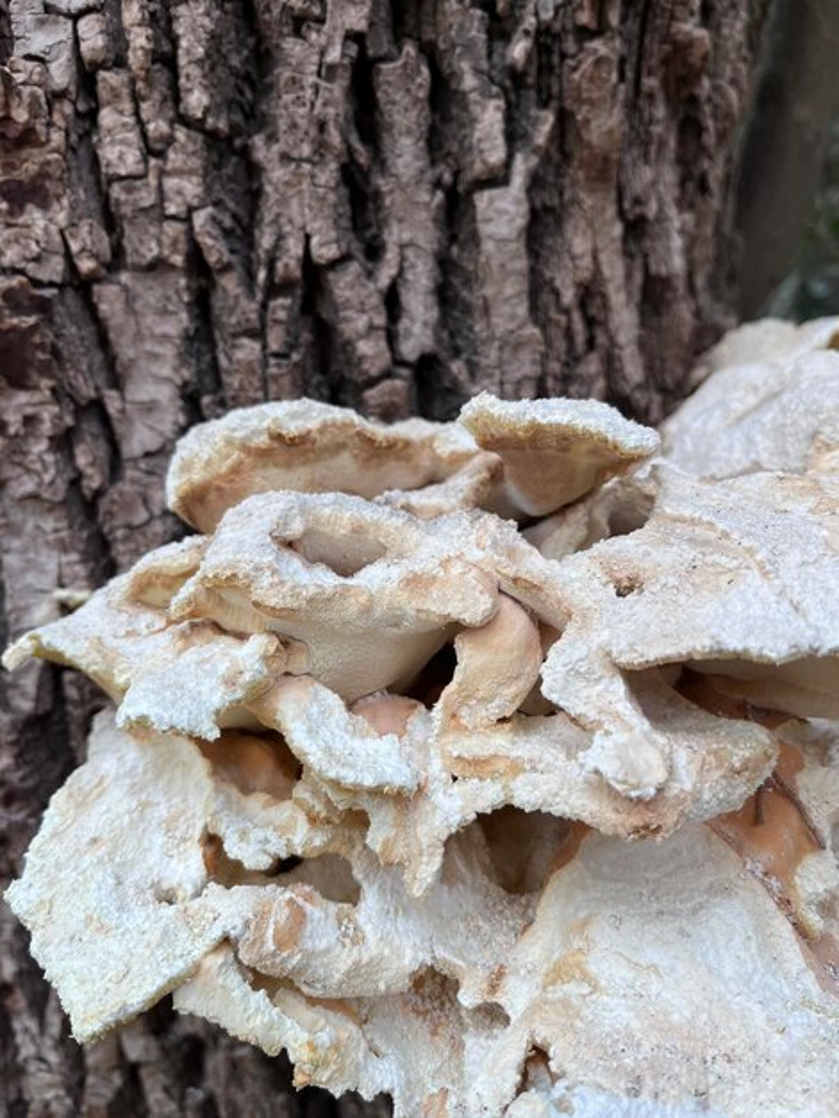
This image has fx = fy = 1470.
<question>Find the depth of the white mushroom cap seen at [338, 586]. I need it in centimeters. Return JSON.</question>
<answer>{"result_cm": 41.6}</answer>
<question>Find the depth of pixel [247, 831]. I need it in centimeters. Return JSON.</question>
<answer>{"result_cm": 43.7}</answer>
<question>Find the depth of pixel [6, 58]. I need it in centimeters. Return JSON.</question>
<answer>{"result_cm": 50.6}</answer>
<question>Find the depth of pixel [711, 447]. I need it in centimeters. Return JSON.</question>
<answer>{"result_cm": 53.5}</answer>
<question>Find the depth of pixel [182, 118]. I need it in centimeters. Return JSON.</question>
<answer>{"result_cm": 52.5}</answer>
